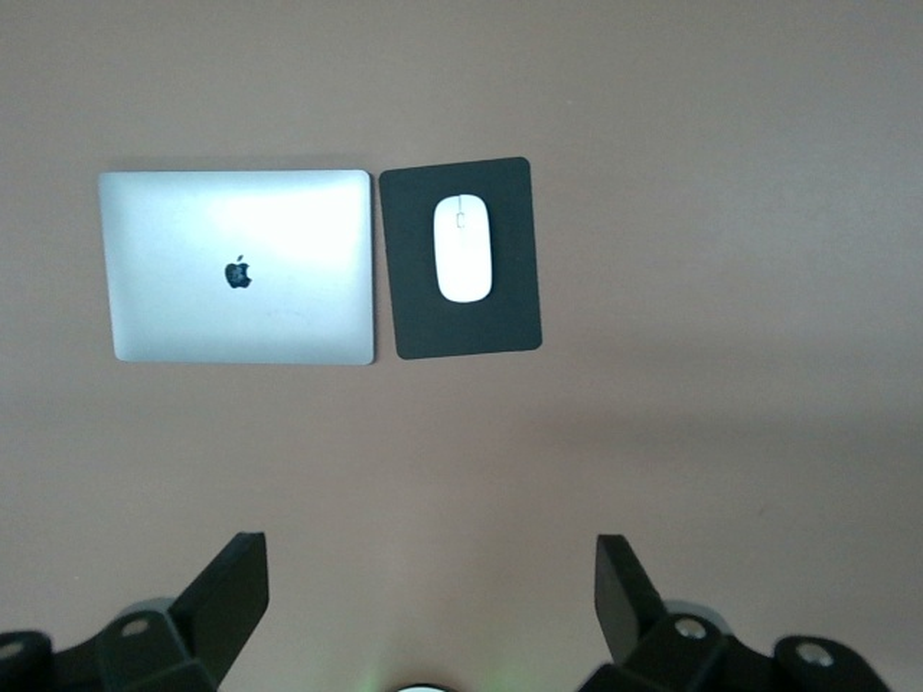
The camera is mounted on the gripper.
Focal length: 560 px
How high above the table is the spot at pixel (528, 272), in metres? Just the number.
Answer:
0.000
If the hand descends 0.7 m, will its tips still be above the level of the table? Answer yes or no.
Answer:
no
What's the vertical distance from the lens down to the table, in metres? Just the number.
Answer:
0.623
